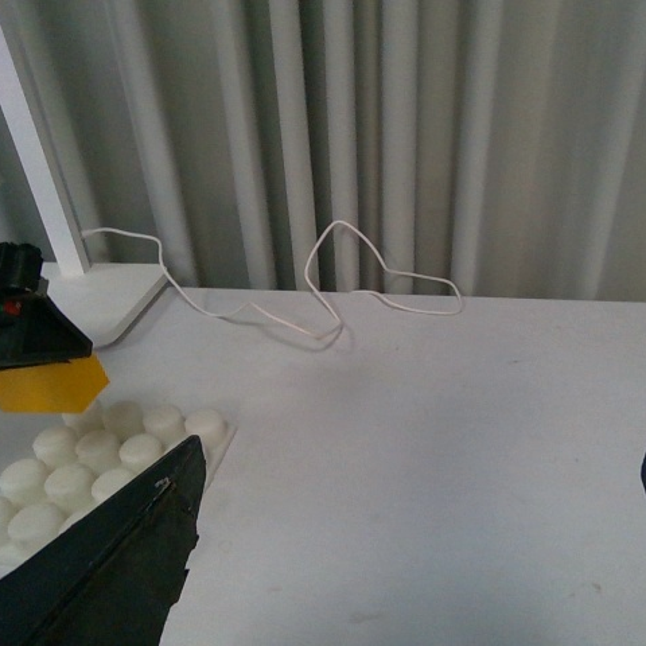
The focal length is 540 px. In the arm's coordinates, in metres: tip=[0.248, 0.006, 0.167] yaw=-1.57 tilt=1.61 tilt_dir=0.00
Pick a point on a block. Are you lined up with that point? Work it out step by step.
Block: at (45, 384)
Spot straight below the gripper: below the picture
Gap right in the picture ≈ -0.193 m
Gap up in the picture ≈ 0.172 m
Picture right, in the arm's axes = (cos(yaw), sin(yaw)) = (cos(-1.57), sin(-1.57)) = (0.001, -1.000)
Picture up, in the arm's axes = (-sin(yaw), cos(yaw)) = (1.000, 0.001)
Move = gap right × picture right + gap up × picture up = -0.193 × (0.001, -1.000) + 0.172 × (1.000, 0.001) = (0.172, 0.193) m
Target = tip + move = (0.248, 0.006) + (0.172, 0.193) = (0.420, 0.199) m
Distance to move = √(0.172² + 0.193²) = 0.259 m
Lined up (within 0.02 m)? 0.259 ≥ 0.02, so no
